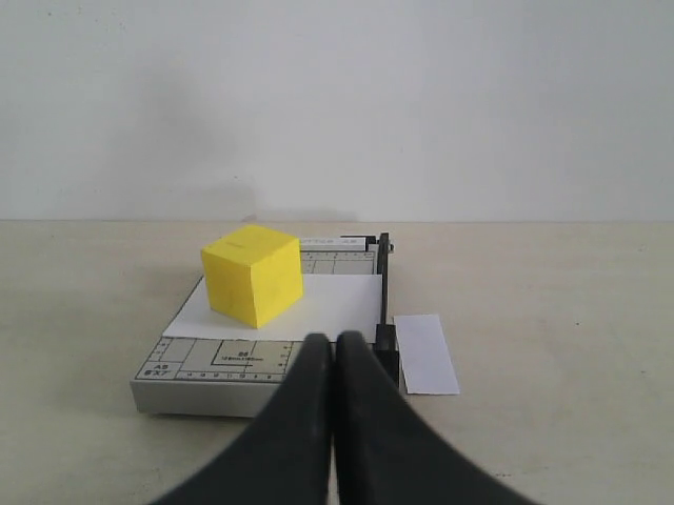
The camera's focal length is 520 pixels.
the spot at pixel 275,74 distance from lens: 62 cm
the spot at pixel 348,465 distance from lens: 8 cm
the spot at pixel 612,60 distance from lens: 58 cm
